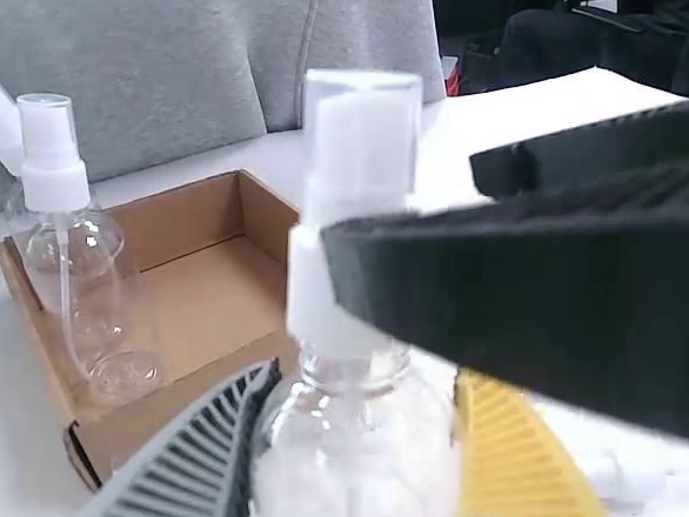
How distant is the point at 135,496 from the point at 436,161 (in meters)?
0.43

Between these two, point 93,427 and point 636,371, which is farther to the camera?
point 93,427

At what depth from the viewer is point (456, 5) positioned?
2.06 meters

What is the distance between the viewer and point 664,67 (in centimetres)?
147.2

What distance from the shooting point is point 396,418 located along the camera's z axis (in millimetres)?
95

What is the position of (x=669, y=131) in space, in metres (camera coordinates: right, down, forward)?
(0.054, -0.021, 0.090)

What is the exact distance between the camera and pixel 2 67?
316 mm

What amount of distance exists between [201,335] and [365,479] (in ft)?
0.76

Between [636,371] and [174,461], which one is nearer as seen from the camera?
[636,371]

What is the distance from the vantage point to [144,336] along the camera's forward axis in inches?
10.86

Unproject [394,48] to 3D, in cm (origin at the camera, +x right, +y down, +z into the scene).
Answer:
(4.5, -18.9, 48.1)

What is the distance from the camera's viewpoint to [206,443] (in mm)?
89

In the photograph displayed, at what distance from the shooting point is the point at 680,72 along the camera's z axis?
1438 mm

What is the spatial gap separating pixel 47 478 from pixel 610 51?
1784 millimetres

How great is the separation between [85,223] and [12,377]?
124 millimetres

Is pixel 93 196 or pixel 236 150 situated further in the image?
pixel 236 150

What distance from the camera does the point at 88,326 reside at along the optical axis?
242 mm

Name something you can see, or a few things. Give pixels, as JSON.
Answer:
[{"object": "clear rounded bottle", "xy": [347, 462]}]
